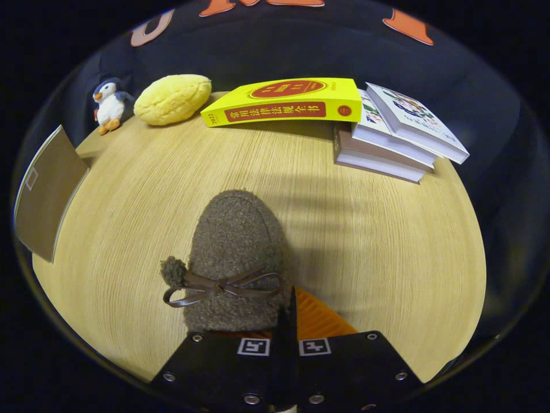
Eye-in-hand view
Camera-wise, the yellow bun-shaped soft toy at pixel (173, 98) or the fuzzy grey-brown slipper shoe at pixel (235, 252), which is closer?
The fuzzy grey-brown slipper shoe

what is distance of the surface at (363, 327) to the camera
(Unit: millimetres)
133 mm

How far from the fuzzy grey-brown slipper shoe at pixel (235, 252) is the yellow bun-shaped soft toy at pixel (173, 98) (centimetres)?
33.4 cm

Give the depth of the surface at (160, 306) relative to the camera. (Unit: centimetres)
14.1 cm

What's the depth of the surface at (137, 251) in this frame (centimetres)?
17.5 cm

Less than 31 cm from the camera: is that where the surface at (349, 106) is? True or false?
True

